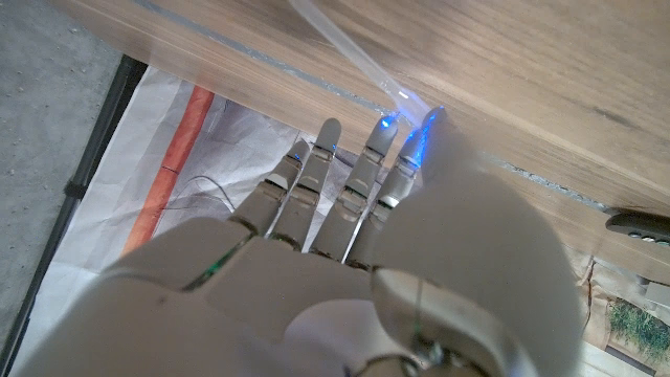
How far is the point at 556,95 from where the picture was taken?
142 millimetres

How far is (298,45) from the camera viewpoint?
0.197 m

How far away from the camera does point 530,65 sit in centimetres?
12.9

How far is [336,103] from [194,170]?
360 millimetres

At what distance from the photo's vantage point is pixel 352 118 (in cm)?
31.1

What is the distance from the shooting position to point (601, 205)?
271 millimetres

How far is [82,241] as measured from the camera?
0.450 m

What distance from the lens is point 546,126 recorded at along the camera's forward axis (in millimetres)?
172

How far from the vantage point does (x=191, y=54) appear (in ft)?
1.042

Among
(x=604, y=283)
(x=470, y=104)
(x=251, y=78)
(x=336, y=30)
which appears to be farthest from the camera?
(x=604, y=283)

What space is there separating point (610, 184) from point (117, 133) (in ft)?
2.402

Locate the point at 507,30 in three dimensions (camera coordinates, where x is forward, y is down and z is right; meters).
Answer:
(0.116, -0.076, 0.083)

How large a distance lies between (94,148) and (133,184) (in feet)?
0.350

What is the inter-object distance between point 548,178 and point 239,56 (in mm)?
364

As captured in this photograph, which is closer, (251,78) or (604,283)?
(251,78)

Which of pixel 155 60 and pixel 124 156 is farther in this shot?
pixel 124 156

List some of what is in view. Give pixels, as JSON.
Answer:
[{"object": "clear pipette", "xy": [345, 52]}]

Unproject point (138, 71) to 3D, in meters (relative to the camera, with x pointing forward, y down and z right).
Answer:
(0.478, -0.236, -0.409)
